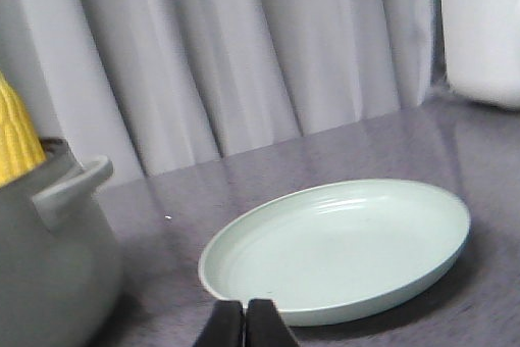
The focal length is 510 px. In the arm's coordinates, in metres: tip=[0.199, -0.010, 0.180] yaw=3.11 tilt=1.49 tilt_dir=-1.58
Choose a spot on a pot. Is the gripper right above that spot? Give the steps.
Pot: pixel (19, 264)
Where the gripper would land: below the picture
Gap right in the picture ≈ -0.150 m
Gap up in the picture ≈ 0.174 m
Picture right, in the arm's axes = (cos(yaw), sin(yaw)) = (cos(3.11), sin(3.11)) = (-1.000, 0.032)
Picture up, in the arm's axes = (-sin(yaw), cos(yaw)) = (-0.032, -1.000)
Move = gap right × picture right + gap up × picture up = -0.150 × (-1.000, 0.032) + 0.174 × (-0.032, -1.000) = (0.144, -0.179) m
Goal = tip + move = (0.199, -0.010) + (0.144, -0.179) = (0.343, -0.189) m
Distance to move = √(0.144² + (-0.179)²) = 0.230 m
Lined up (within 0.02 m)? 0.230 ≥ 0.02, so no
